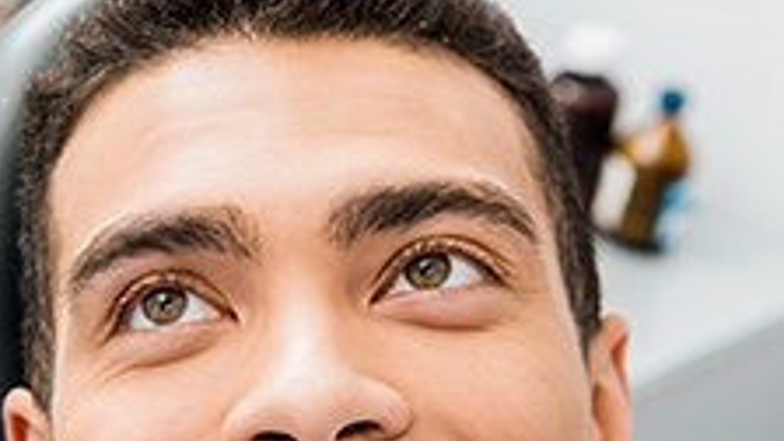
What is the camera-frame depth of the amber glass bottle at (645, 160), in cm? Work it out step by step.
Edges: (675, 87), (620, 245)
Actual size across the line of sight ≈ 16.7 cm
Size in the image = √((675 − 620)² + (245 − 87)²) = 167 px
Focal length ≈ 2410 px
Depth = focal length × actual size / size in the image = 2410 × 16.7 / 167 = 241.0 cm
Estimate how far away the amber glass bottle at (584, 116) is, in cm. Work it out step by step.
Edges: (603, 23), (591, 209)
Actual size across the line of sight ≈ 18.3 cm
Size in the image = √((603 − 591)² + (209 − 23)²) = 186 px
Depth = focal length × actual size / size in the image = 2410 × 18.3 / 186 = 237.1 cm
